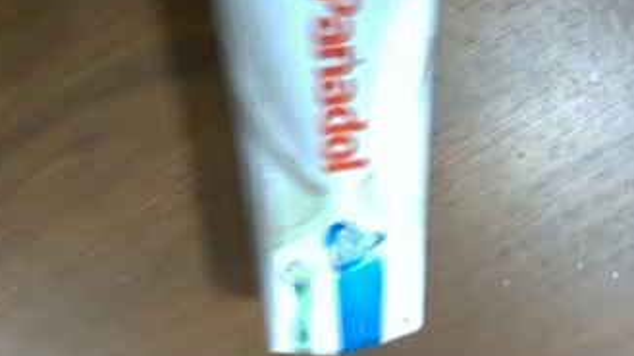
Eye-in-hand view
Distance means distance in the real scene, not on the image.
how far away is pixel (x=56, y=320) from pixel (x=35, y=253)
approx 30 millimeters

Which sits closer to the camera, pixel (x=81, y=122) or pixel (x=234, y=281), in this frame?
pixel (x=81, y=122)

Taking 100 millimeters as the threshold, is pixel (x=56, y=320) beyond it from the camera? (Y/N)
Y

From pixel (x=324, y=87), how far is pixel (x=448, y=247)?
That's roughly 98 millimeters.

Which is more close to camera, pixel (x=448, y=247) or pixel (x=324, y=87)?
Pixel (x=324, y=87) is closer to the camera.

